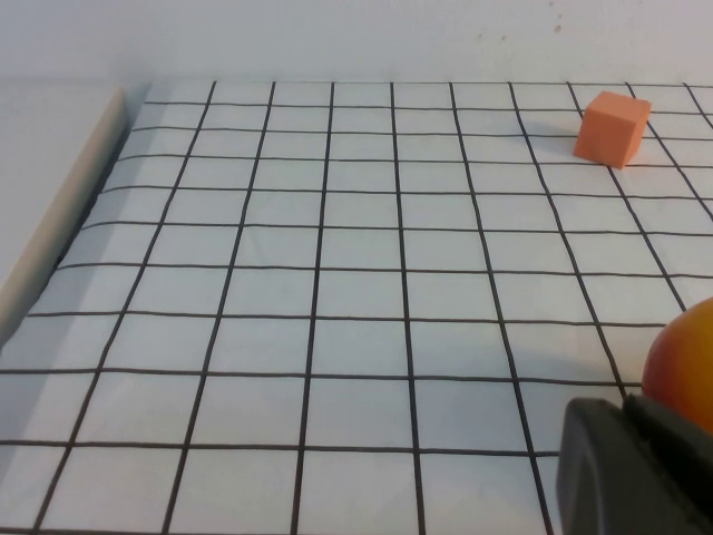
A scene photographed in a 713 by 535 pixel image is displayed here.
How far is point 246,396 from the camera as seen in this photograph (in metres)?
0.319

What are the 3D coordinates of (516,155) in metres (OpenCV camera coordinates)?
(0.117, -0.088, 0.504)

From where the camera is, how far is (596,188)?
470mm

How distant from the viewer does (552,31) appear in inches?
22.35

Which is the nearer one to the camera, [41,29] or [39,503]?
[39,503]

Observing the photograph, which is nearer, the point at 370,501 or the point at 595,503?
the point at 595,503

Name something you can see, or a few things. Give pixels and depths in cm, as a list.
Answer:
- orange fruit [685,357]: 25.4 cm
- orange cube [612,127]: 48.0 cm

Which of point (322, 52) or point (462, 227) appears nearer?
point (462, 227)

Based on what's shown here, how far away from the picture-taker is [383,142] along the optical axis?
515mm

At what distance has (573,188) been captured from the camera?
469 millimetres

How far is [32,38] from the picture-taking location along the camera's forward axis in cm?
57.1

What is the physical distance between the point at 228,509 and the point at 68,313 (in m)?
0.154

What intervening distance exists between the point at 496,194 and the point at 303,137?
156 mm

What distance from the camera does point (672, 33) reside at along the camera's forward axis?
0.568m

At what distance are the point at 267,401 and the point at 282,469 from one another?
0.125ft

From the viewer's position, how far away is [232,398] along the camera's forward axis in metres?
0.318

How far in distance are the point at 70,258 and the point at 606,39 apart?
45.3 cm

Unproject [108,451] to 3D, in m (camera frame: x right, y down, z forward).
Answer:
(-0.108, 0.077, 0.295)
